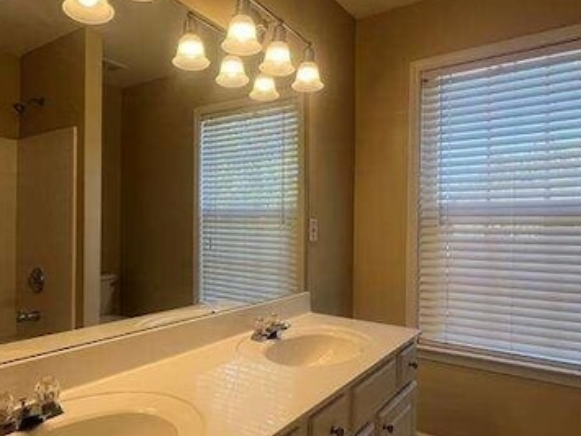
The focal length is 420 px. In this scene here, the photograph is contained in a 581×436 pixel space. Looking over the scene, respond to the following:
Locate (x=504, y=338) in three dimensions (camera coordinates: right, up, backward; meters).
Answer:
(1.01, -0.58, -2.06)

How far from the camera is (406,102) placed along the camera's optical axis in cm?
231

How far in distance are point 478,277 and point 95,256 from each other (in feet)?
5.82

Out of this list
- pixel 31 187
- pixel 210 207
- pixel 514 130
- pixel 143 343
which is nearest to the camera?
pixel 31 187

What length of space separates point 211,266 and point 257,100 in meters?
0.71

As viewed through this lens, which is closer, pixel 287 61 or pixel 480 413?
pixel 287 61

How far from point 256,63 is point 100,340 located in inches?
48.1

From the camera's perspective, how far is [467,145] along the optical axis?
7.04 feet

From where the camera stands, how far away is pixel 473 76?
7.02 feet

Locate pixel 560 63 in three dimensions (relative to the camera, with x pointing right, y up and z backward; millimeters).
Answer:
(1178, 677, -1944)

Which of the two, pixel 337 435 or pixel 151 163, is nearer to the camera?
pixel 337 435

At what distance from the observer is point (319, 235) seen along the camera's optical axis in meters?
2.10

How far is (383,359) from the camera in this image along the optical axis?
135 cm

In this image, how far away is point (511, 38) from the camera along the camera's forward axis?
2.05 m

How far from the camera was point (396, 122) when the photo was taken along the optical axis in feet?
7.65

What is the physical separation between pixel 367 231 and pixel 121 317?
1547 mm

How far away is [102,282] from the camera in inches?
45.5

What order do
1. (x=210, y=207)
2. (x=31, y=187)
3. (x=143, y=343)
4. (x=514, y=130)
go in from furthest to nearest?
(x=514, y=130)
(x=210, y=207)
(x=143, y=343)
(x=31, y=187)

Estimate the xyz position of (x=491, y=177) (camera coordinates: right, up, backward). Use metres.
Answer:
(0.95, 0.19, -2.08)

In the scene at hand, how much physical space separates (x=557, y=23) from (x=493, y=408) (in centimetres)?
180

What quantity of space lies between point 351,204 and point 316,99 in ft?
2.12

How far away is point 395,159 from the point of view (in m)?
2.33
